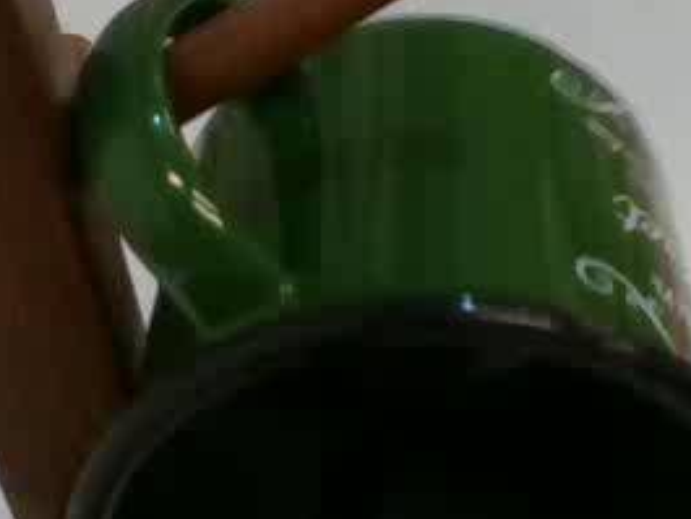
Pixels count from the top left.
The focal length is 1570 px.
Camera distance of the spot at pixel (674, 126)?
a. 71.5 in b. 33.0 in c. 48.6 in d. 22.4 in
d. 22.4 in
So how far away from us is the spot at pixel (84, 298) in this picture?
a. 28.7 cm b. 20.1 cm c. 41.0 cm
b. 20.1 cm
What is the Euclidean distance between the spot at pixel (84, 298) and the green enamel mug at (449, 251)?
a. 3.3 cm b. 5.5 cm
b. 5.5 cm
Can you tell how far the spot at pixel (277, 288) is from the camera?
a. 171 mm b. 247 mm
a. 171 mm
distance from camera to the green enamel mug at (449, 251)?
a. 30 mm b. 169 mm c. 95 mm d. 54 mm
b. 169 mm
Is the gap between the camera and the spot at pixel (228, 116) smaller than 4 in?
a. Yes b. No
b. No
